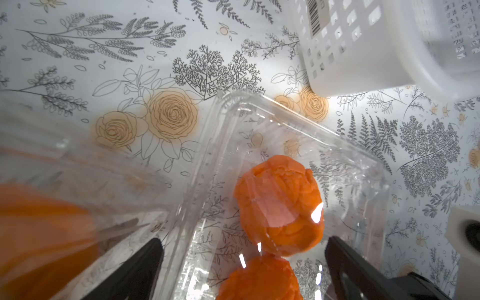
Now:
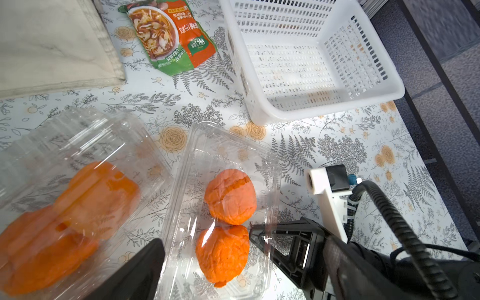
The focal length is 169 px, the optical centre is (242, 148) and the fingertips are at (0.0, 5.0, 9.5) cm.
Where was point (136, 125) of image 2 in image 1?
[95, 84]
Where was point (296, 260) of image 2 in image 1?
out of view
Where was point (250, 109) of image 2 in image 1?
[312, 66]
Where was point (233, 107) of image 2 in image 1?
[279, 59]
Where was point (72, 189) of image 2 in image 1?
out of view
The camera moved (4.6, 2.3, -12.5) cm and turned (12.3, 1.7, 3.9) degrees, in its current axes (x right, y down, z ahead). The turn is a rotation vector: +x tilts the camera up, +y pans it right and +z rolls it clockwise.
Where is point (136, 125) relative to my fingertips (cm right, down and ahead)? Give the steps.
Same point in image 1: (95, 84)
Lens distortion: small
Corrected for the turn = (95, 84) rotated by (-12.3, -1.7, -3.9) degrees = (91, 132)
Parallax in x = 91 − 136 = -45 px
Pixels from centre = 91 − 242 = -151 px
Depth = (focal length × move right − pixels from centre × move ahead) ÷ parallax = (169 × 4.6 − (-151) × (-12.5)) ÷ (-45) = (777.4 − 1887.5) ÷ (-45) = -1110.1 ÷ (-45) = 24.7 cm
Right of the camera ≈ -15.5 cm
Down from the camera ≈ -3.2 cm
Offset = (right, down, depth) − fingertips = (-15.5, -3.2, 24.7) − (0.0, 5.0, 9.5) = (-15.5, -8.2, 15.2) cm
Is that point where the fingertips would close? no
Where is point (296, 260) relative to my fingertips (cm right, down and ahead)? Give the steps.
Same point in image 1: out of view, so can't triangulate
Estimated depth ≈ 20.0 cm
Right of the camera ≈ 6.4 cm
Down from the camera ≈ 12.4 cm
Offset = (right, down, depth) − fingertips = (6.4, 12.4, 20.0) − (0.0, 5.0, 9.5) = (6.4, 7.4, 10.5) cm
Is that point where the fingertips would close? no
